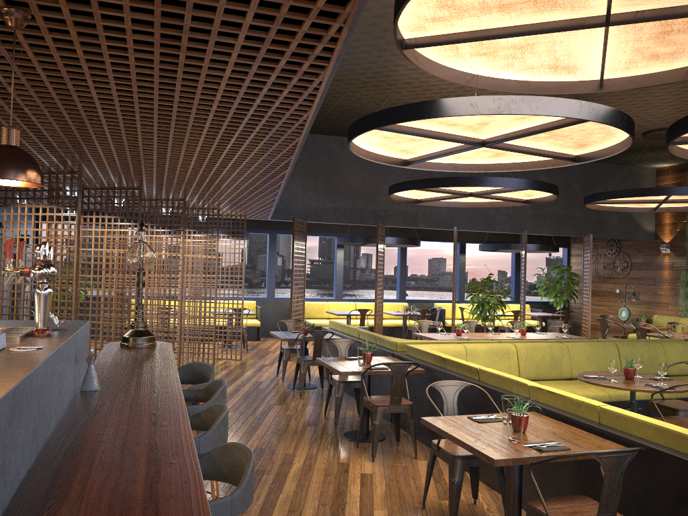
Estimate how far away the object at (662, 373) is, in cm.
553.5
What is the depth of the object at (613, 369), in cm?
563.7
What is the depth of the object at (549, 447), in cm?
337.5
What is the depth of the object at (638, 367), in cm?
591.8
